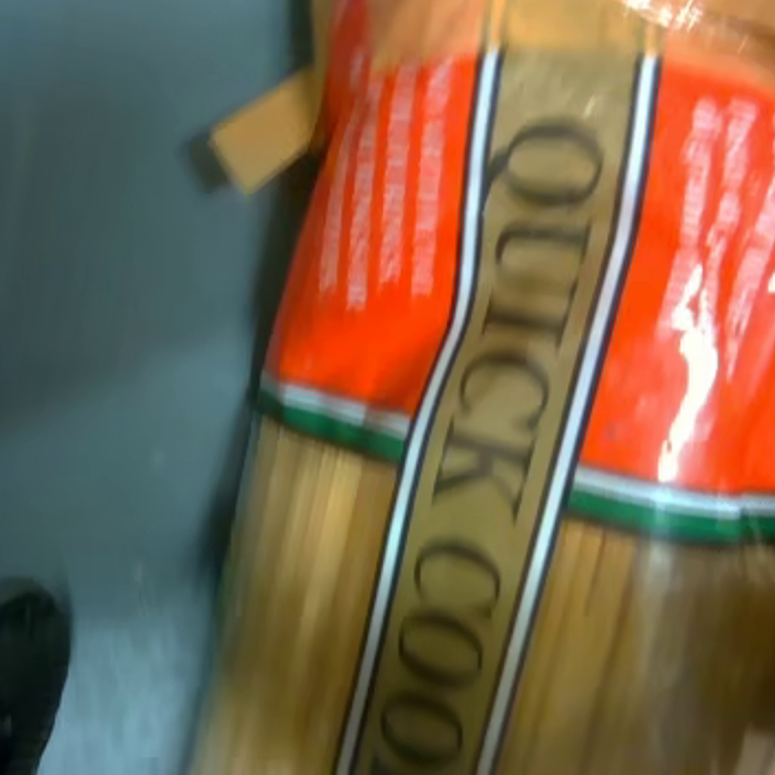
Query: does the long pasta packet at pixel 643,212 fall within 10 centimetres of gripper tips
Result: yes
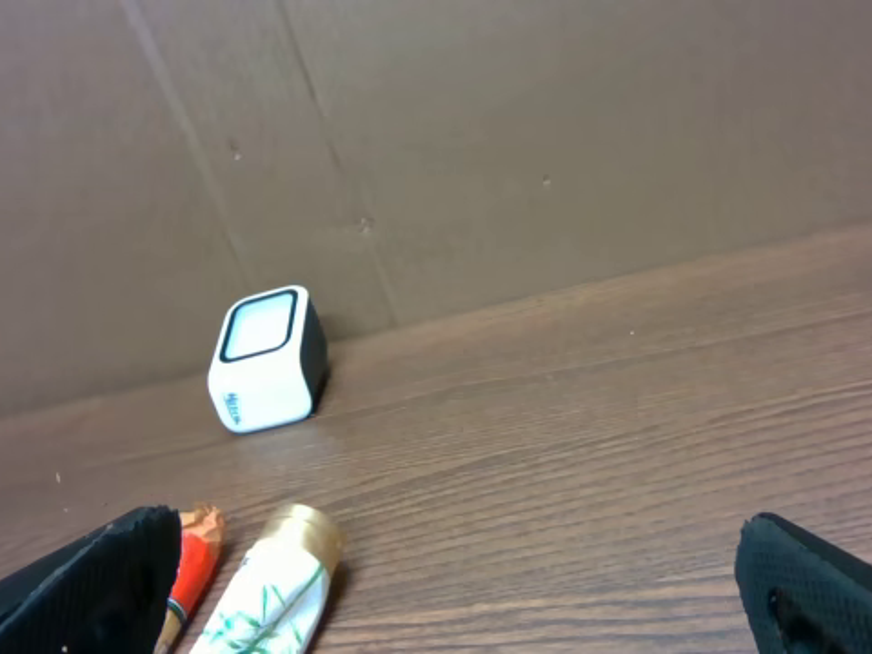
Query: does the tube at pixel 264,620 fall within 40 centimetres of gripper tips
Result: yes
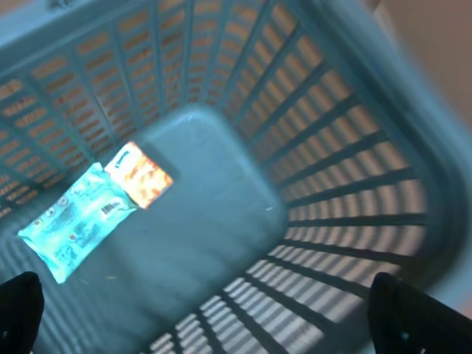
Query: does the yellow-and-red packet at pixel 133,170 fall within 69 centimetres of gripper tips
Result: yes
